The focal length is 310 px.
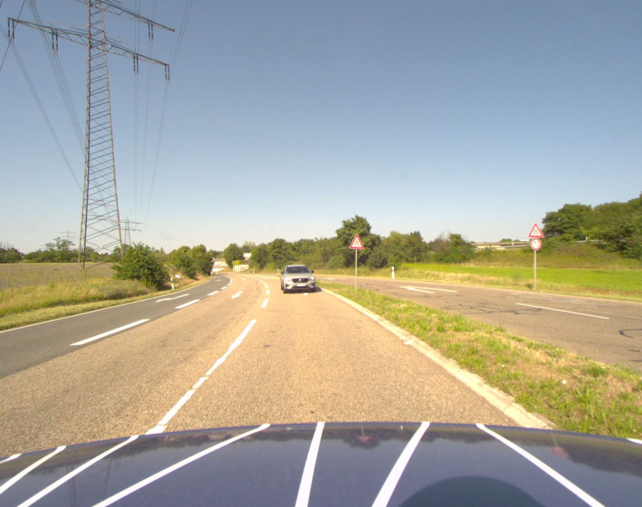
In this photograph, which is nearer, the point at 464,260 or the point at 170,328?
the point at 170,328

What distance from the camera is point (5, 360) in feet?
19.7

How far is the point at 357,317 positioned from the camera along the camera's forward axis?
30.6 feet

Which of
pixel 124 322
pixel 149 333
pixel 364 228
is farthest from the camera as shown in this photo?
pixel 364 228

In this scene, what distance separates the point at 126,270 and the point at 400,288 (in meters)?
22.1

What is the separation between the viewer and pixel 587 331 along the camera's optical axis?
22.3 feet

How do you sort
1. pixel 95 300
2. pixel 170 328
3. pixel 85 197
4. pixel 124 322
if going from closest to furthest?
pixel 170 328 < pixel 124 322 < pixel 95 300 < pixel 85 197

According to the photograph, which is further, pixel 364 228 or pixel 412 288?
pixel 364 228

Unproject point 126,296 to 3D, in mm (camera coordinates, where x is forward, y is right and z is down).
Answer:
(20015, -12602, 2830)

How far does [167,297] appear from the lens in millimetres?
19683

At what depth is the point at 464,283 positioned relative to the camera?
23065mm

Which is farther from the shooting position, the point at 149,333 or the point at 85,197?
the point at 85,197

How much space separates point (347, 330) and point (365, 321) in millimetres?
1265

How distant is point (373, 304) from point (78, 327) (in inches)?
372

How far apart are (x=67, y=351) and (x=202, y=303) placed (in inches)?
332

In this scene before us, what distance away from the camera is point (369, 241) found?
45466mm

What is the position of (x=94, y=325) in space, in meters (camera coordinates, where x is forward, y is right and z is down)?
(9.79, -7.19, 2.28)

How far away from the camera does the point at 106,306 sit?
14.2 m

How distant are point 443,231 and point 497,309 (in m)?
60.5

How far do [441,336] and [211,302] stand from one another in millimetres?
12009

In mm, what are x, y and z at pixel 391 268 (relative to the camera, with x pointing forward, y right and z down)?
(37094, 8380, 1791)

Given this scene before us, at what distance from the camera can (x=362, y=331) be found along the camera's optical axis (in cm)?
744

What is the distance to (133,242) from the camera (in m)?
27.1
